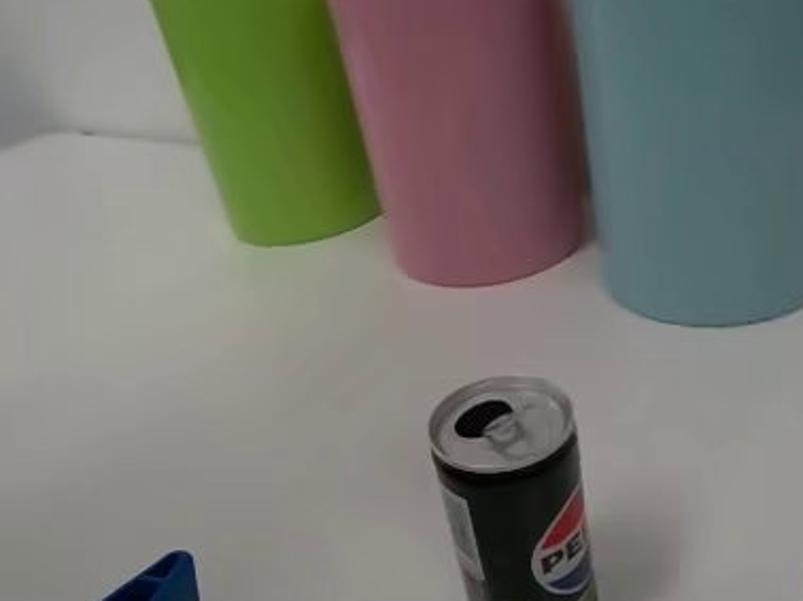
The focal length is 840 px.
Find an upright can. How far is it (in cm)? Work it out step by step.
Location: (515, 521)
Edge pixels: (448, 532), (584, 510)
Apparent size = sqrt((584 - 448)^2 + (532 - 510)^2) = 138 px
True size ≈ 5.0 cm
Distance from the camera = focal length * true size / apparent size = 840 * 5.0 / 138 = 30.4 cm
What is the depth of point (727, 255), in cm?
48.1
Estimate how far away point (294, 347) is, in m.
0.56
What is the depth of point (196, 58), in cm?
62.4
